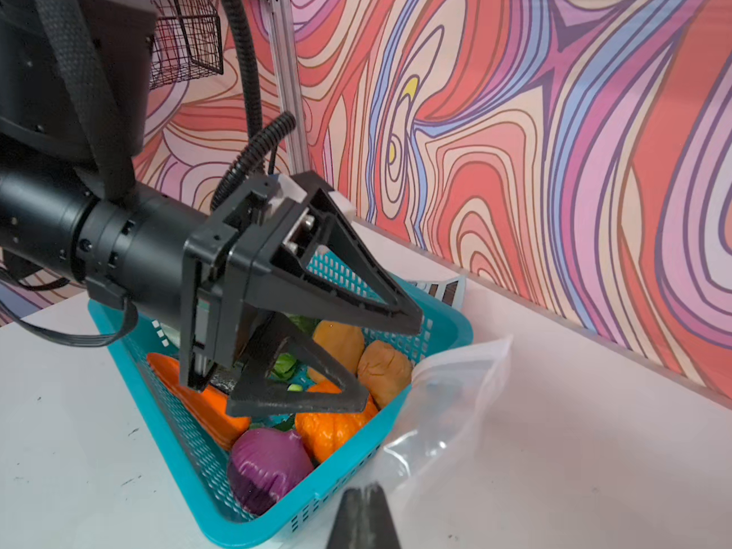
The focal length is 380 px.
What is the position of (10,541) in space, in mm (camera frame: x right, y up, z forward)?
(-310, -219, 317)

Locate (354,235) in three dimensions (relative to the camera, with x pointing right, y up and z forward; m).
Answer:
(-0.006, 0.017, 0.187)

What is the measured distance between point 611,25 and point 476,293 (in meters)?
0.323

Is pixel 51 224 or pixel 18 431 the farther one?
pixel 18 431

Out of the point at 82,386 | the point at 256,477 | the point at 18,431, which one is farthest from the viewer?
the point at 82,386

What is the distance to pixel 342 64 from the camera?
0.693 m

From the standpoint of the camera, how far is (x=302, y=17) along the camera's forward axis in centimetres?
72.4

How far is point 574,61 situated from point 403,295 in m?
0.399

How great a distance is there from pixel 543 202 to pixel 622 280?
0.432ft

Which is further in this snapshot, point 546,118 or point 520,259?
point 520,259

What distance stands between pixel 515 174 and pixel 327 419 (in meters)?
0.395

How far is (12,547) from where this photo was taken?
1.029 ft

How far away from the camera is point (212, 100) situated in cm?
71.7

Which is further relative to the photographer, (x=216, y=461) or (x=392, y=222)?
(x=392, y=222)

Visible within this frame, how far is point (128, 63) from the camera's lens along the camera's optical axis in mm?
155

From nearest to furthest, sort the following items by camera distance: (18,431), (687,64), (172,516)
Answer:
(172,516) → (687,64) → (18,431)

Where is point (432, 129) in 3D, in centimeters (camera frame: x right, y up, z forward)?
(10.3, 21.1, 60.1)

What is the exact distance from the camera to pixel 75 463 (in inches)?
14.64

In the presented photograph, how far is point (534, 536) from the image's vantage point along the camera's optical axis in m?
0.304

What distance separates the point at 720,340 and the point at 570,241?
182mm

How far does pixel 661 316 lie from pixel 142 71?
1.781ft

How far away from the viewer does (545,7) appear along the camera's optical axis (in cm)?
43.5

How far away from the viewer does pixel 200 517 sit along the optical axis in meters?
0.225
